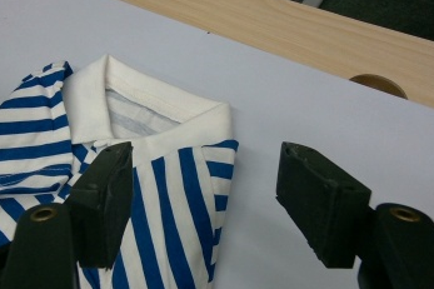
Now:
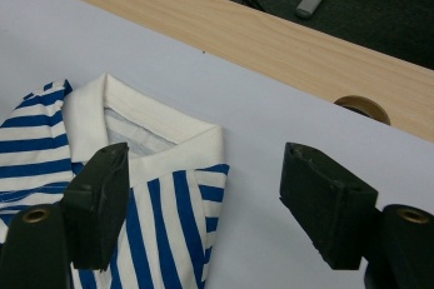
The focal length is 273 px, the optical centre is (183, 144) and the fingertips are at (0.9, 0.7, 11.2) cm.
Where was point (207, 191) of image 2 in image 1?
[215, 167]
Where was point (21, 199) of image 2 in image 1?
[19, 182]
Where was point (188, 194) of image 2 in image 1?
[195, 171]
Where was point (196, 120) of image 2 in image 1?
[202, 99]
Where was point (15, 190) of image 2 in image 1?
[13, 174]
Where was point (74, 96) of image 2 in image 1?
[74, 79]
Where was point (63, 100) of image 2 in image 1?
[63, 82]
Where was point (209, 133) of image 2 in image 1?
[215, 110]
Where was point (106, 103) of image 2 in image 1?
[108, 84]
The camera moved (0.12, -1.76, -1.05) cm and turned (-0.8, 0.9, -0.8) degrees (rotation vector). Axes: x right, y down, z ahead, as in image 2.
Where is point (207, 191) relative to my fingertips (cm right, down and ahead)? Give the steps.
Match in image 1: (215, 167)
Lens distortion: small
Without the rotation = (215, 167) rotated by (0.8, -0.9, 0.8) degrees = (210, 164)
Shift in y = 164 - 191 = -27 px
Pixels from centre = 164 - 144 = 20 px
Depth = (focal length × move down - pixels from centre × move ahead) / shift = (273 × (-1.76) - 20 × (-1.05)) / (-27) = (-480.48 - (-21)) / (-27) = -459.48 / (-27) = 17.0 cm
Right of the camera = (x - centre x) × depth / focal length = (207 - 183) × 17.0 / 273 = 1.5 cm
Down from the camera = (y - centre y) × depth / focal length = (191 - 144) × 17.0 / 273 = 2.9 cm
From the fingertips = (right, down, depth) - fingertips = (1.5, 2.9, 17.0) - (0.9, 0.7, 11.2) = (0.6, 2.2, 5.8) cm
If I closed now, would that point be between the fingertips? no
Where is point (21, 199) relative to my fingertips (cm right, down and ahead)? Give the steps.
Match in image 1: (19, 182)
Lens distortion: small
Without the rotation = (19, 182) rotated by (0.8, -0.9, 0.8) degrees = (13, 176)
Shift in y = 176 - 199 = -23 px
Pixels from centre = 176 - 144 = 32 px
Depth = (focal length × move down - pixels from centre × move ahead) / shift = (273 × (-1.76) - 32 × (-1.05)) / (-23) = (-480.48 - (-33.6)) / (-23) = -446.88 / (-23) = 19.4 cm
Right of the camera = (x - centre x) × depth / focal length = (21 - 183) × 19.4 / 273 = -11.5 cm
Down from the camera = (y - centre y) × depth / focal length = (199 - 144) × 19.4 / 273 = 3.9 cm
From the fingertips = (right, down, depth) - fingertips = (-11.5, 3.9, 19.4) - (0.9, 0.7, 11.2) = (-12.4, 3.2, 8.2) cm
If I closed now, would that point be between the fingertips? no
